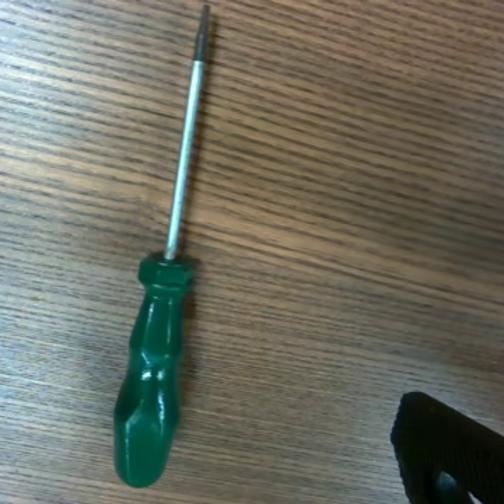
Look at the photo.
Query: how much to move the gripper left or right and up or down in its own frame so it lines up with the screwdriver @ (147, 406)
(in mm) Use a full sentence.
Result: The alignment correction needed for the screwdriver @ (147, 406) in the gripper frame is 10 millimetres left and 24 millimetres down.
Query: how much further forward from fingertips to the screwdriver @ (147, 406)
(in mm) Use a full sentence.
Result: Ignoring sideways offset, the screwdriver @ (147, 406) is ahead of the fingertips along the gripper's pointing direction by 27 millimetres.
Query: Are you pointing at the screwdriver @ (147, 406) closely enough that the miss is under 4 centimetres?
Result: Yes
